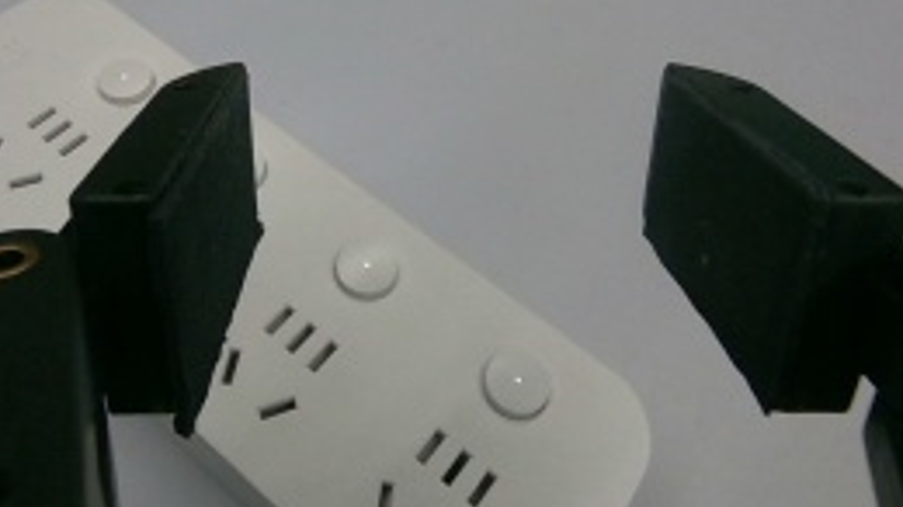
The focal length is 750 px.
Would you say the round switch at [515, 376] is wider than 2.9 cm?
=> No
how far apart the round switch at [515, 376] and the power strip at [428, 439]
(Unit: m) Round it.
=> 0.02 m
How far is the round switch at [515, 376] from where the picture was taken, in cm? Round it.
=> 16 cm
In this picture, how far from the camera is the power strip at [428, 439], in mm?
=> 152 mm
